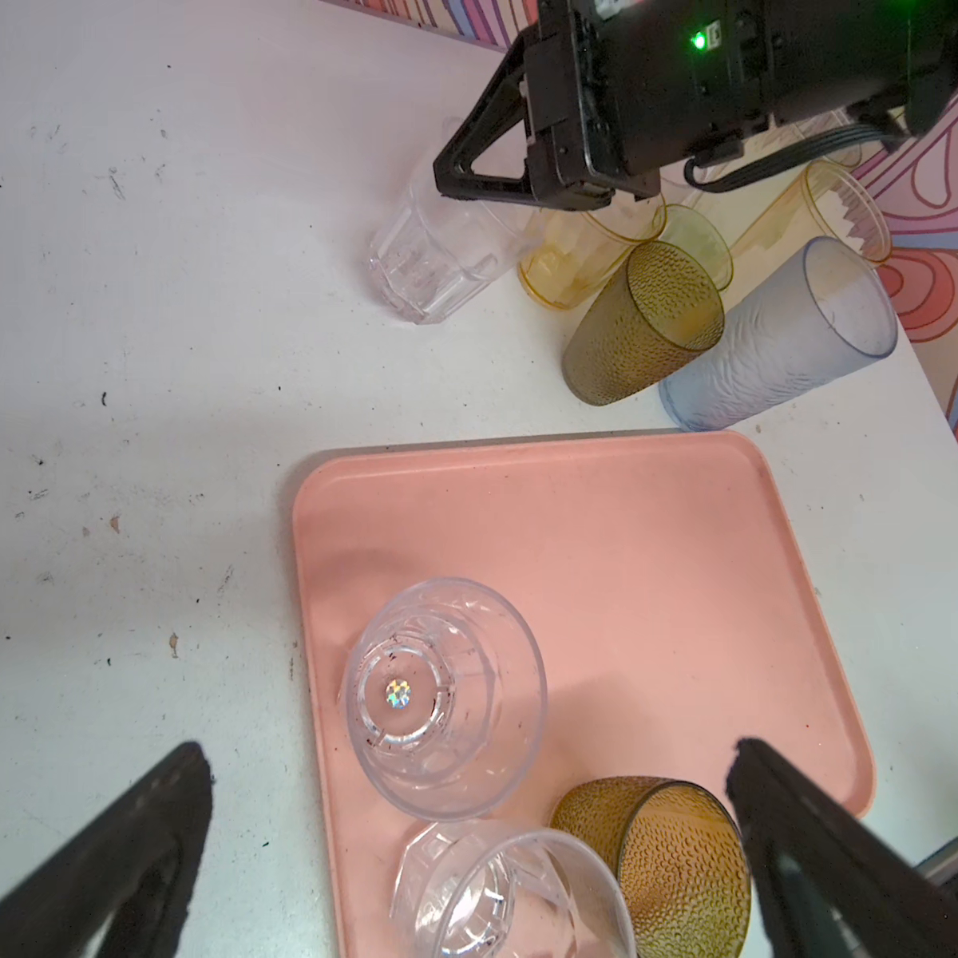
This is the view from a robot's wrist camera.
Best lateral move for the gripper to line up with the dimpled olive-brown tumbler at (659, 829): right.
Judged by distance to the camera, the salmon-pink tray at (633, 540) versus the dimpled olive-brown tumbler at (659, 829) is farther.
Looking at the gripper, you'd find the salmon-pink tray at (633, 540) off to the right in this shot.
